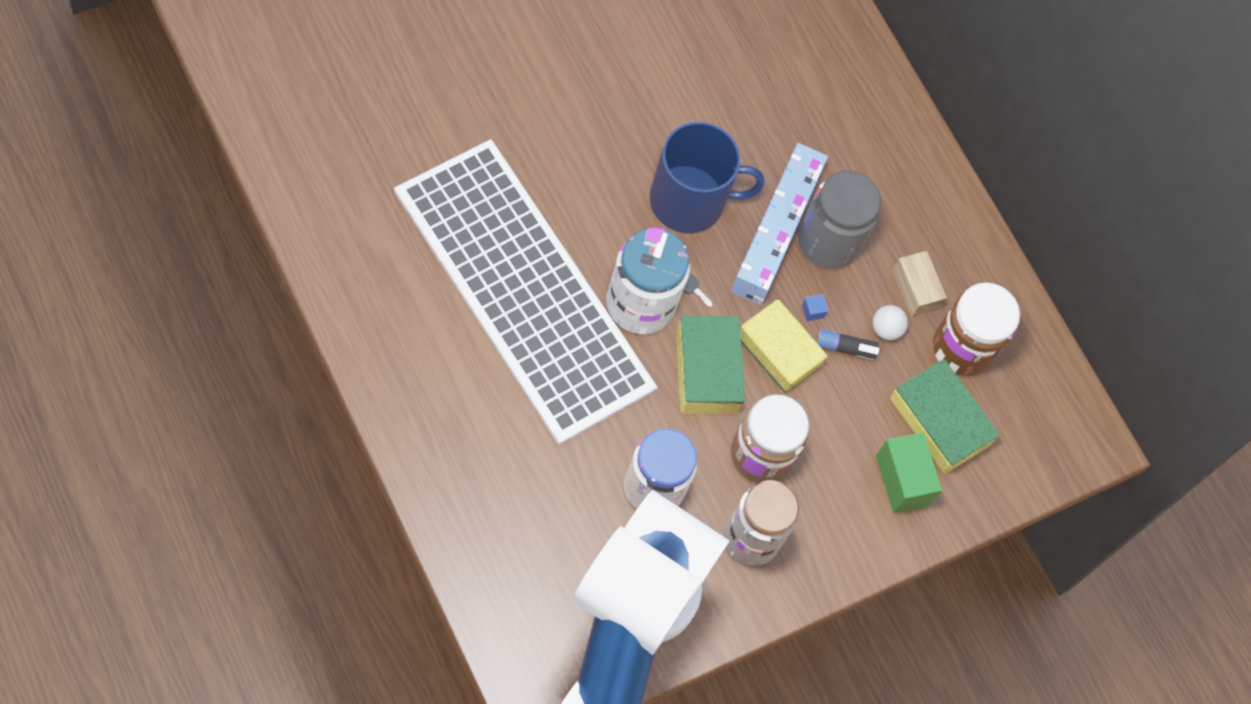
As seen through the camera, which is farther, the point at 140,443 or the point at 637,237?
the point at 140,443

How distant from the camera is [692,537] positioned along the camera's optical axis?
6.624 feet

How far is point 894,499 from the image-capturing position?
225.8 cm

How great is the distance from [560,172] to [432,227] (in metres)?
0.17

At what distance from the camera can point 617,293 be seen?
7.412 feet

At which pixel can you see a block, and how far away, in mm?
(919, 284), 2348 mm

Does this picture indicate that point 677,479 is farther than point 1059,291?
No

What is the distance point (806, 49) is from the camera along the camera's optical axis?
2489mm

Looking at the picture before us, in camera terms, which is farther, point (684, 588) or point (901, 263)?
point (901, 263)

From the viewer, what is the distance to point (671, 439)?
7.087 feet

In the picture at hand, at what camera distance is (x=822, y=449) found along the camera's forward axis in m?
2.29

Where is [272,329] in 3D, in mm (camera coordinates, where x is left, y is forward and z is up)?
(541, 3113, 35)

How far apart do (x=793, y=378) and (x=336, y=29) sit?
2.250 feet

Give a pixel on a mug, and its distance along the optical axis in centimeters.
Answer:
(700, 168), 240.0 centimeters

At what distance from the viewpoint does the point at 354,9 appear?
2430 millimetres

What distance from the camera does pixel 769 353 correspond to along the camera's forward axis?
90.19 inches

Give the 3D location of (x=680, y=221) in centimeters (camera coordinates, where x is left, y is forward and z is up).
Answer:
(-6.4, 234.6, 15.0)

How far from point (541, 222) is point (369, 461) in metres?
0.34

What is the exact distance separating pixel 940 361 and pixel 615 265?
389 millimetres
